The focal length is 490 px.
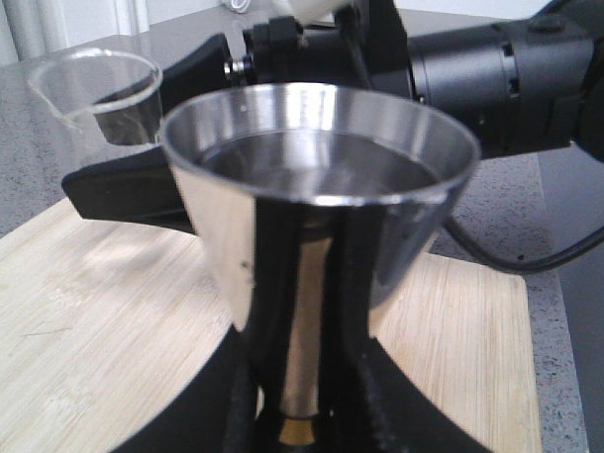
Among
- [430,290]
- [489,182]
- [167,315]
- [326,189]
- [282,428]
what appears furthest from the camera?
[489,182]

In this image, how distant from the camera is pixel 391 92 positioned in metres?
0.187

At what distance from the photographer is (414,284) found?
0.837 feet

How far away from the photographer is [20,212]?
32.9cm

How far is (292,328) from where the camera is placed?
0.247ft

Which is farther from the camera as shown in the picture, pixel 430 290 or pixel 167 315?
pixel 430 290

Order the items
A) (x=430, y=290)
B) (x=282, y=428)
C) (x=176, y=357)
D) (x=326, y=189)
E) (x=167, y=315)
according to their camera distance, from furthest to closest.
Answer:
(x=430, y=290) → (x=167, y=315) → (x=176, y=357) → (x=326, y=189) → (x=282, y=428)

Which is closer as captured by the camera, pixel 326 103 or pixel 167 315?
pixel 326 103

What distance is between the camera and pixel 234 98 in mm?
94

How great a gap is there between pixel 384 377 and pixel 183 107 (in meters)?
0.059

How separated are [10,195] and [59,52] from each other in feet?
1.337

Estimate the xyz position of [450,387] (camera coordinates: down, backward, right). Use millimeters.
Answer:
(65, -202, 60)

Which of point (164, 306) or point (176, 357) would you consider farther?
point (164, 306)

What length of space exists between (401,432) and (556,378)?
0.199m

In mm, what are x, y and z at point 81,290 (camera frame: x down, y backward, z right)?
(31, -240, -107)

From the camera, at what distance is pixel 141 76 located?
0.680ft

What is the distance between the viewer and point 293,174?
0.320 feet

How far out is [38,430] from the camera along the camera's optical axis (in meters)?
0.178

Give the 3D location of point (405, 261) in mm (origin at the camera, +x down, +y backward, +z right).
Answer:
(5, -72, 15)

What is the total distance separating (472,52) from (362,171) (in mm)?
119

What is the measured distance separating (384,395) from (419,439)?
0.012 metres

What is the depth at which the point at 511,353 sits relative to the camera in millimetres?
220
